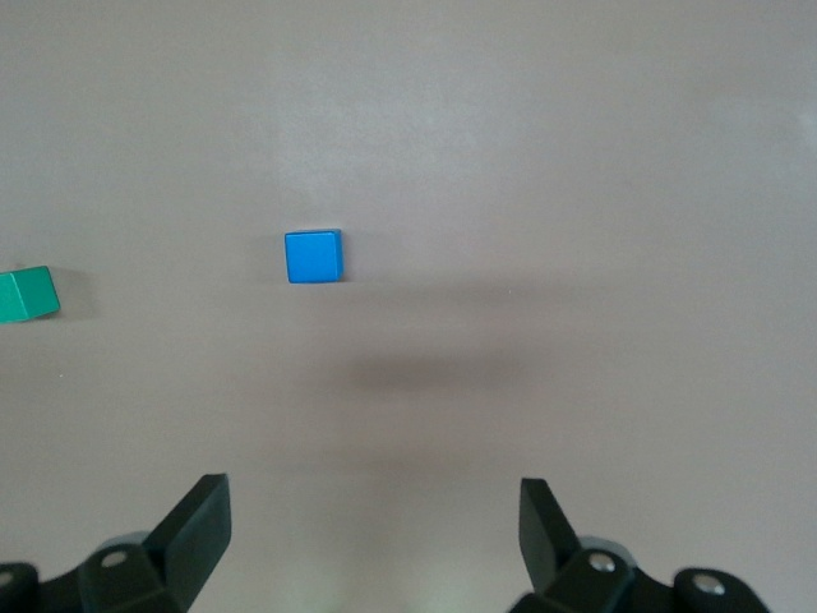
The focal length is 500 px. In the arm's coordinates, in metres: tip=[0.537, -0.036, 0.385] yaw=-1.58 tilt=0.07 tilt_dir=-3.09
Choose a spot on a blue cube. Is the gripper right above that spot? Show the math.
Blue cube: pixel (313, 249)
Spot straight below the gripper: (396, 296)
Error right in the image: about -0.081 m
Error up in the image: about 0.056 m
Image right, in the arm's axes = (cos(yaw), sin(yaw)) = (cos(-1.58), sin(-1.58)) = (-0.009, -1.000)
Image up, in the arm's axes = (-sin(yaw), cos(yaw)) = (1.000, -0.009)
Move = error right * image right + error up * image up = -0.081 * (-0.009, -1.000) + 0.056 * (1.000, -0.009) = (0.057, 0.080) m
Target = tip + move = (0.537, -0.036) + (0.057, 0.080) = (0.594, 0.044) m
Length of the move = sqrt(0.057^2 + 0.080^2) = 0.098 m
Lined up (within 0.02 m)? 0.098 >= 0.02, so no
